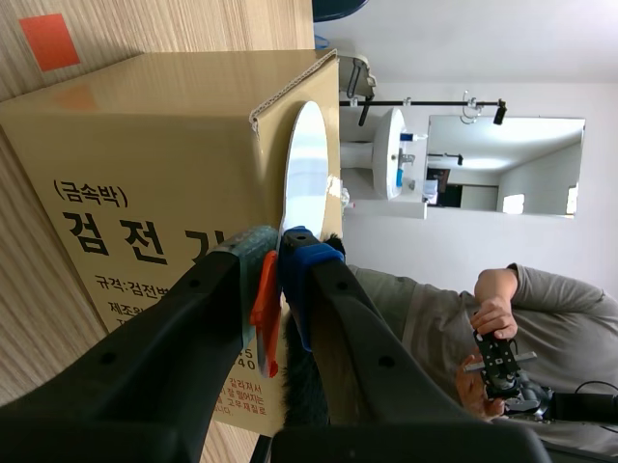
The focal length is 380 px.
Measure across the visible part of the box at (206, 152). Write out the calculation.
Physical span ≈ 13.4 cm
Edge pixels: (50, 219), (337, 97)
Span in the image = √((337 − 50)² + (219 − 97)²) = 312 px
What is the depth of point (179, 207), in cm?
12.5
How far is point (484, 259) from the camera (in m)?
2.306
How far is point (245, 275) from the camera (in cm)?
9.9
